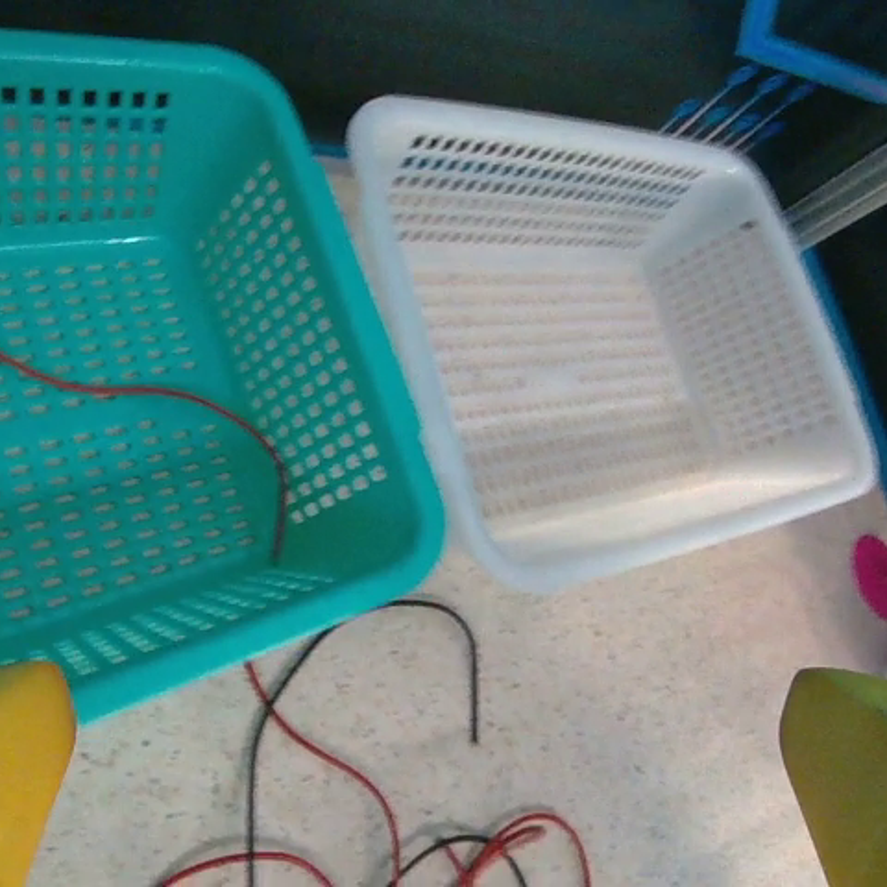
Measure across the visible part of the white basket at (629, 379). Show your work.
Real size ~ 26.4 cm
Edge pixels: (543, 117), (682, 551)
Size in the image = sqrt((682 - 543)**2 + (551 - 117)**2) = 456 px
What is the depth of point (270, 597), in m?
0.289
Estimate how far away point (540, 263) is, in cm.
52.9
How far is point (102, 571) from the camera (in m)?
0.332
